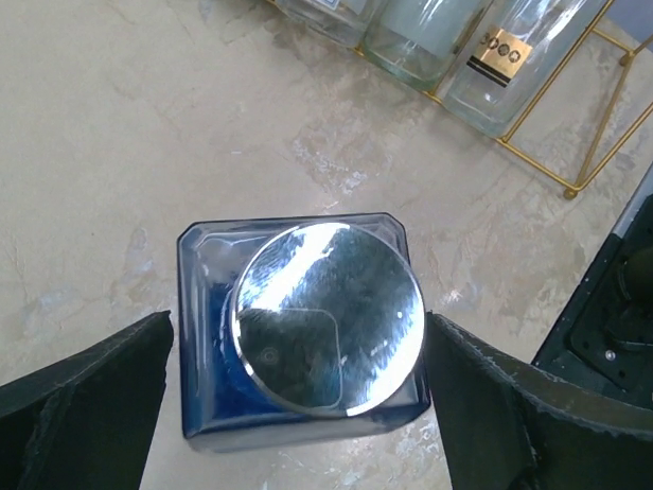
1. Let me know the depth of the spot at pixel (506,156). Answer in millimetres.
457 mm
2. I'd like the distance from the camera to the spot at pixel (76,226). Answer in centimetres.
37.1 cm
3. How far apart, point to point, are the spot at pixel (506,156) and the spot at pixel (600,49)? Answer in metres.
0.196 m
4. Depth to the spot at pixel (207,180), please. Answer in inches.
15.7 in
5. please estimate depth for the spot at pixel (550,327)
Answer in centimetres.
41.6 cm
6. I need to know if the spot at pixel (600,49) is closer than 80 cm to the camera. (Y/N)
Y
